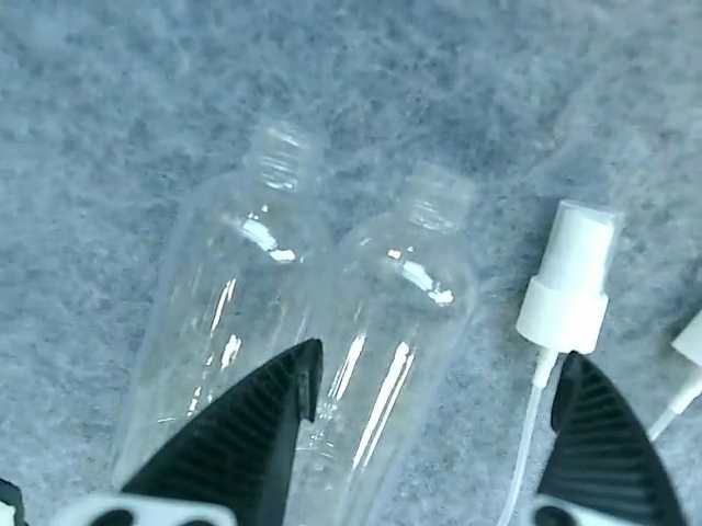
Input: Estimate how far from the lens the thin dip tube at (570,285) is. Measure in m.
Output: 0.138 metres
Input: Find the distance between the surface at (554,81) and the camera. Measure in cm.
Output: 13.7 centimetres
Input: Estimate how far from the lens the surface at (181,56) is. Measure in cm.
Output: 13.8 centimetres
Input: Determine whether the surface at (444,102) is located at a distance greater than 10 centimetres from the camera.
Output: yes
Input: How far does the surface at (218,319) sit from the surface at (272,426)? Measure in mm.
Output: 76 millimetres
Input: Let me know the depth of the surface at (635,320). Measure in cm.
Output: 15.8 centimetres
